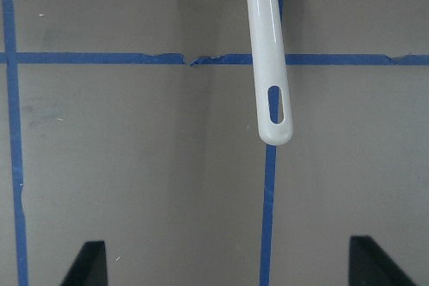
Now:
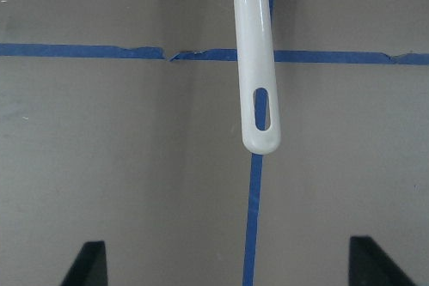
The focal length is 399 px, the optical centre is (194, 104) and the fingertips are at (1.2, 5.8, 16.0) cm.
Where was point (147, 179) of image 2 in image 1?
[170, 175]
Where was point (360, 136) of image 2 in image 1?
[366, 132]
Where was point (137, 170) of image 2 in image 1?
[160, 167]
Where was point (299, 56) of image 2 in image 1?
[307, 59]
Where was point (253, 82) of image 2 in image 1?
[267, 80]
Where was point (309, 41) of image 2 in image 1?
[316, 45]
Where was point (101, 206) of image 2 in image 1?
[128, 200]
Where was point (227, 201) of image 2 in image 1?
[244, 194]
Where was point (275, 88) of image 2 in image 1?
[287, 86]
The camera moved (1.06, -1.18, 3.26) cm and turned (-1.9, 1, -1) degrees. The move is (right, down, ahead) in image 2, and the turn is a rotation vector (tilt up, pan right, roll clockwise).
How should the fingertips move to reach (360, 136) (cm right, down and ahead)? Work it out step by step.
Same point in image 1: (366, 132)
Lens distortion: small
Corrected for the turn = (366, 132) rotated by (1.9, -1, 1) degrees = (357, 121)
Parallax in y = 121 - 136 = -15 px
Pixels from centre = 121 - 104 = 17 px
Depth = (focal length · move down - pixels from centre · move ahead) / parallax = (399 · (-1.18) - 17 · 3.26) / (-15) = (-470.82 - 55.42) / (-15) = -526.24 / (-15) = 35.1 cm
Right of the camera = (x - centre x) · depth / focal length = (360 - 194) · 35.1 / 399 = 14.6 cm
Down from the camera = (y - centre y) · depth / focal length = (136 - 104) · 35.1 / 399 = 2.8 cm
From the fingertips = (right, down, depth) - fingertips = (14.6, 2.8, 35.1) - (1.2, 5.8, 16.0) = (13.4, -3.0, 19.1) cm
Would closing now pinch that exact spot? no
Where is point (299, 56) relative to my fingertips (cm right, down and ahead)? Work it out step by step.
Same point in image 1: (307, 59)
Lens distortion: small
Corrected for the turn = (307, 59) rotated by (1.9, -1, 1) degrees = (301, 48)
Parallax in y = 48 - 56 = -8 px, too small to triangulate
Estimated depth ≈ 33.5 cm
Right of the camera = (x - centre x) · depth / focal length = (299 - 194) · 33.5 / 399 = 8.8 cm
Down from the camera = (y - centre y) · depth / focal length = (56 - 104) · 33.5 / 399 = -4.0 cm
From the fingertips = (right, down, depth) - fingertips = (8.8, -4.0, 33.5) - (1.2, 5.8, 16.0) = (7.6, -9.8, 17.5) cm
Would closing now pinch that exact spot? no
